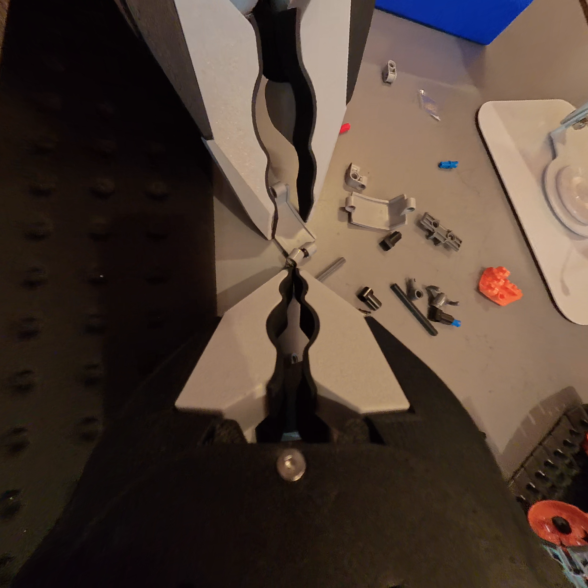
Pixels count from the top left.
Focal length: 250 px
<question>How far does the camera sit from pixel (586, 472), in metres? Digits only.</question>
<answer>0.176</answer>
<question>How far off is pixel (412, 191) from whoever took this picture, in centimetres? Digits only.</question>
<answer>19.9</answer>
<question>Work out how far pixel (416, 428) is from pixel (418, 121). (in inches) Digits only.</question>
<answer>10.0</answer>
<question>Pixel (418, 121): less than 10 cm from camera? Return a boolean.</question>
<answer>False</answer>
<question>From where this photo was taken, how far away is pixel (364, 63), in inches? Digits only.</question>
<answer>8.4</answer>
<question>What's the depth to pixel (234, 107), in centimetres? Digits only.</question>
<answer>9.8</answer>
